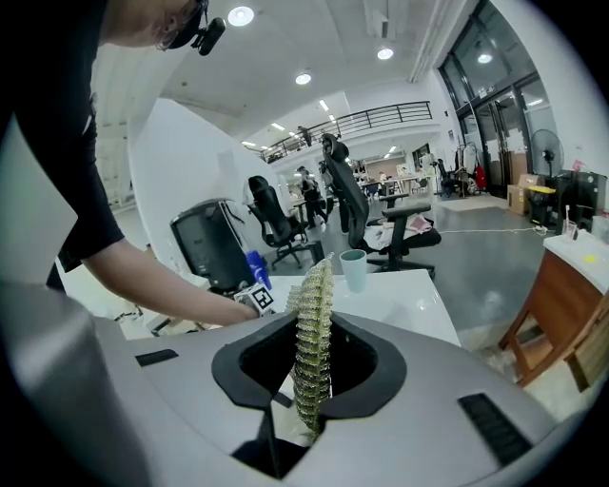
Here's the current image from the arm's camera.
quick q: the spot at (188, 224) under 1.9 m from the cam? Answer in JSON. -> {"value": true}
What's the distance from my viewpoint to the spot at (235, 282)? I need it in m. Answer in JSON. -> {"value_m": 1.39}
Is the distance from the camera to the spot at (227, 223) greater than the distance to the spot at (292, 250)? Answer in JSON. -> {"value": false}
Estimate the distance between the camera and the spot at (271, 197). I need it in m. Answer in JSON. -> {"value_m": 1.44}
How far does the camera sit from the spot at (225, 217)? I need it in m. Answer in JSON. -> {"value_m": 1.40}
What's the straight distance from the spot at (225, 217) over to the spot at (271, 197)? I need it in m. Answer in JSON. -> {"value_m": 0.54}
